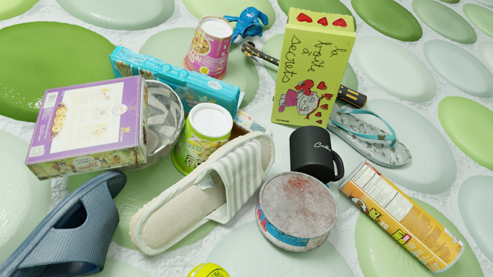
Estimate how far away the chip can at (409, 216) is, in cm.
64.1
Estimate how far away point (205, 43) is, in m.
0.69
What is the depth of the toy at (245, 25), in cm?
84.7
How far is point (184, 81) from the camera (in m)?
0.62
